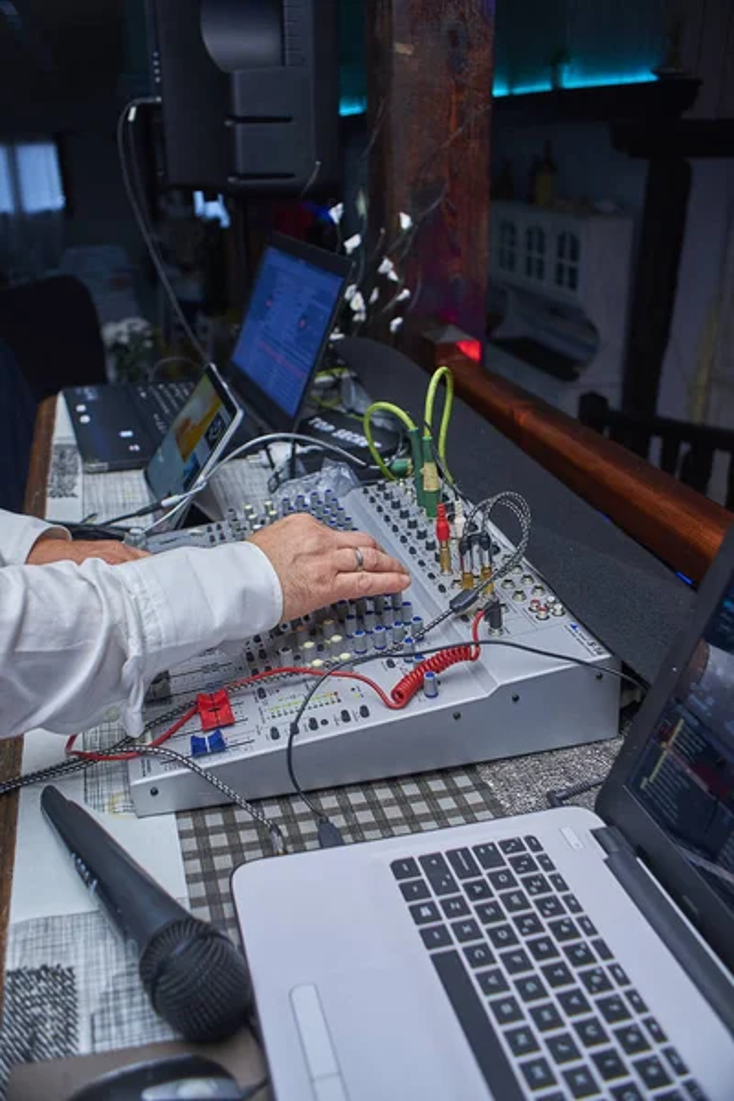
**Question:** Does the microphone lie beyond 200 centimeters of the camera?
**Answer:** no

**Question:** Does the point at (386, 329) lie beyond 400 centimeters of the camera?
**Answer:** no

**Question:** Does the red cable at (294, 670) lie beyond 150 centimeters of the camera?
**Answer:** no

**Question:** Does the audio mixer lie beyond 56 centimeters of the camera?
**Answer:** yes

**Question:** Does the second laptop in background at (250, 375) lie beyond 100 centimeters of the camera?
**Answer:** yes

**Question:** Does the point at (567, 665) lie beyond 270 centimeters of the camera?
**Answer:** no

**Question:** What's the camera depth reading for the point at (318, 569) (centimetres)?
**Answer:** roughly 115.7 centimeters

**Question:** camera to the point at (428, 789) distance pls
(Unit: centimetres)
**Answer:** roughly 112.1 centimeters

